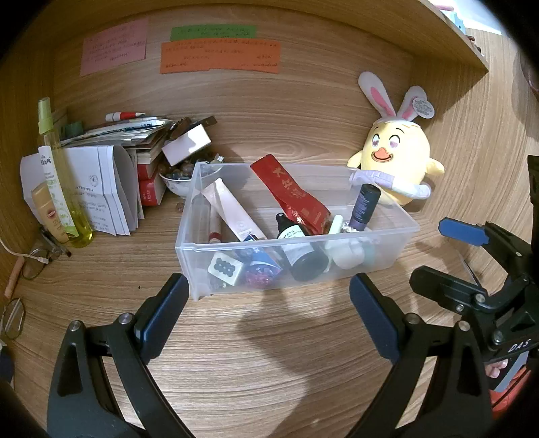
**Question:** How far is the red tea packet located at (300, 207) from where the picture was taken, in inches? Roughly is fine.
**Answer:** 10

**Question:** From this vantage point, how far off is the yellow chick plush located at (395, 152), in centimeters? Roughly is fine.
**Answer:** 31

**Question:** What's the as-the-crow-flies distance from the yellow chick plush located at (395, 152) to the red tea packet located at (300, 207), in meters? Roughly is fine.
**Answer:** 0.22

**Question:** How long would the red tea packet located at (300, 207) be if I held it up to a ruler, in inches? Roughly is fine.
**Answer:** 5

